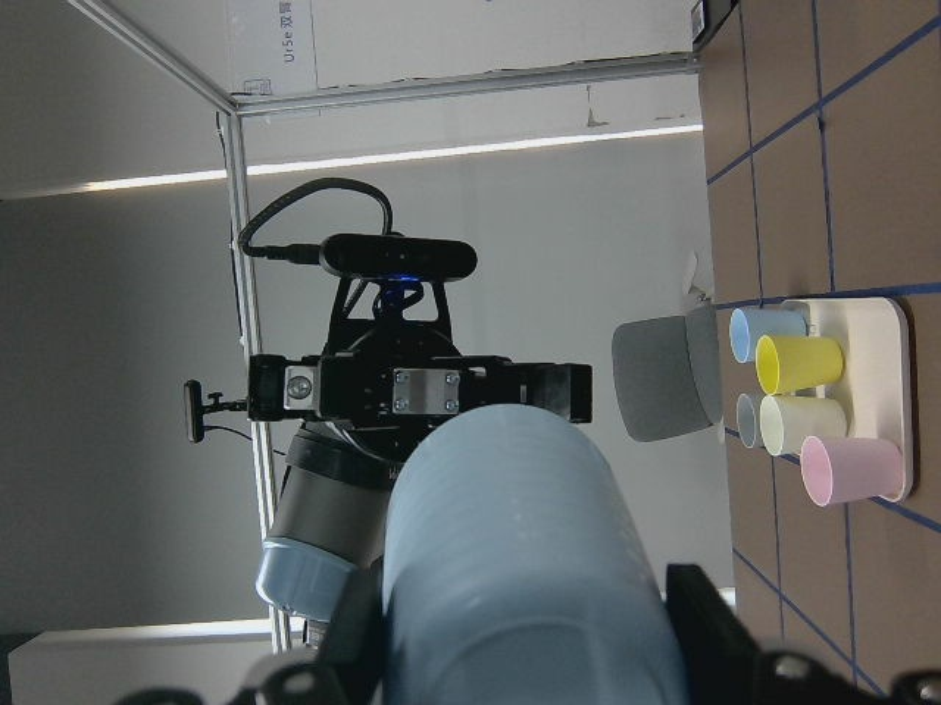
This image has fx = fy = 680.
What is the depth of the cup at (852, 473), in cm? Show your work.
Physical size ≈ 6.2 cm
Edges: (847, 438), (857, 498)
Size in pixels = √((857 − 847)² + (498 − 438)²) = 61 px
Depth = focal length × physical size / size in pixels = 680 × 6.2 / 61 = 69.1 cm
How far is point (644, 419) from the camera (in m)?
2.186
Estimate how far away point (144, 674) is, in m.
2.611
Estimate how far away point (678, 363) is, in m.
2.186
